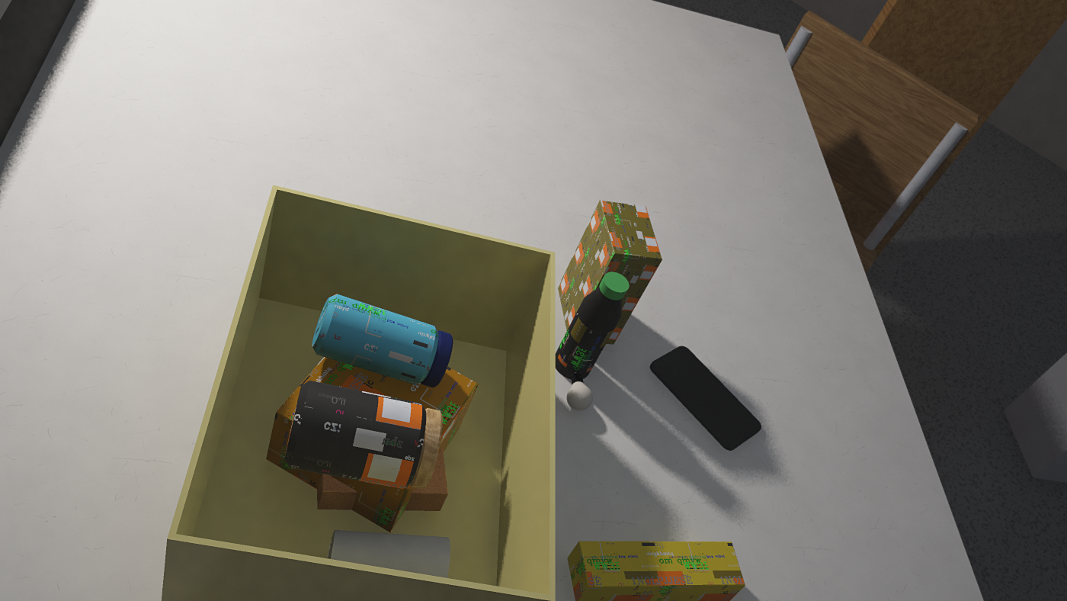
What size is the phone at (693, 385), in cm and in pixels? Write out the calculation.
Real span ≈ 14.4 cm
Endpoints: (664, 355), (746, 439)
Apparent span = √((746 − 664)² + (439 − 355)²) = 117 px
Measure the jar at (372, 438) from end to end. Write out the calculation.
Real span ≈ 12.7 cm
Endpoints: (292, 422), (438, 452)
Apparent span = √((438 − 292)² + (452 − 422)²) = 149 px
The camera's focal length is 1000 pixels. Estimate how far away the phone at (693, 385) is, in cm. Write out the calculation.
Depth = focal length × real span / apparent span = 1000 × 14.4 / 117 = 123.1 cm
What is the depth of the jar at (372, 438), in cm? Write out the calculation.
Depth = focal length × real span / apparent span = 1000 × 12.7 / 149 = 85.2 cm
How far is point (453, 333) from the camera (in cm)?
115.8
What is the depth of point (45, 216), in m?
1.105
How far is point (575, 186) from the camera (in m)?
1.431
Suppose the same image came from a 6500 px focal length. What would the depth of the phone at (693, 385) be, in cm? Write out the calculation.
Depth = focal length × real span / apparent span = 6500 × 14.4 / 117 = 800.0 cm
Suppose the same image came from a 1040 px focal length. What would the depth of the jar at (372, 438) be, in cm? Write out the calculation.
Depth = focal length × real span / apparent span = 1040 × 12.7 / 149 = 88.6 cm
